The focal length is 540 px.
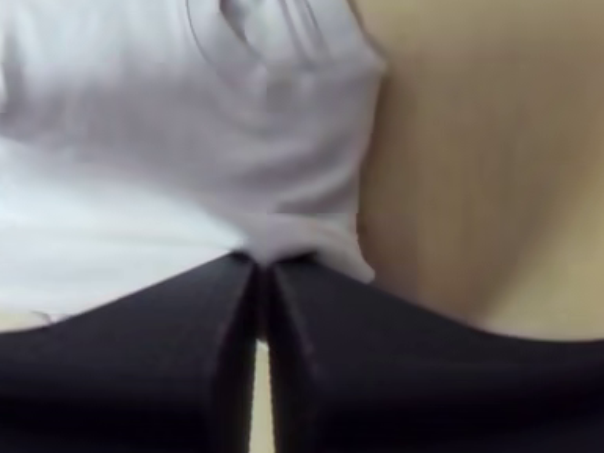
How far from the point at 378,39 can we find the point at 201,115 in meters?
0.087

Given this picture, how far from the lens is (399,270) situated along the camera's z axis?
0.724 ft

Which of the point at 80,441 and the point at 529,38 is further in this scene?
the point at 529,38

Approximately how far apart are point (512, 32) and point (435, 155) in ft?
0.212

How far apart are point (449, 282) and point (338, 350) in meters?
0.169

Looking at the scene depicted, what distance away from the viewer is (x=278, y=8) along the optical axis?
24.0 cm

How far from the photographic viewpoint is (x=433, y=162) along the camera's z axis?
219 millimetres

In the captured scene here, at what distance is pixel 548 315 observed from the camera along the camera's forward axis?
201 millimetres

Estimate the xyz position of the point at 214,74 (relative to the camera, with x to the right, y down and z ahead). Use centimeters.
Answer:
(-4.0, -6.9, 23.6)

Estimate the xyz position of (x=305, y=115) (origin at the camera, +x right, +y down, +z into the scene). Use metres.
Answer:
(0.001, -0.047, 0.225)

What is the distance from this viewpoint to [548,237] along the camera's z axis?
203 mm

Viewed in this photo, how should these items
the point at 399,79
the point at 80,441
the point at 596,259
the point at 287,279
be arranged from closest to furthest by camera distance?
the point at 80,441, the point at 287,279, the point at 596,259, the point at 399,79

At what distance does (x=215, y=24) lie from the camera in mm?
242

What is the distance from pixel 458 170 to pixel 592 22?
9.0 centimetres

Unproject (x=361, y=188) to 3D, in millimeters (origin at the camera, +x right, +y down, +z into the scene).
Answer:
(25, -16, 227)

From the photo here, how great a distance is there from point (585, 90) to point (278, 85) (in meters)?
0.134

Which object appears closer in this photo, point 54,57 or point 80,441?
point 80,441

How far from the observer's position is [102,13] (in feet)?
0.856

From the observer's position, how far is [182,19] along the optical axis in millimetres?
245

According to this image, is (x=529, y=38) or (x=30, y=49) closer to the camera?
(x=529, y=38)

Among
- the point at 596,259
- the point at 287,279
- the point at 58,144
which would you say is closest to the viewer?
the point at 287,279

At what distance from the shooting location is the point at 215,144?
0.235 m

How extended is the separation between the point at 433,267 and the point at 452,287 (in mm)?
12
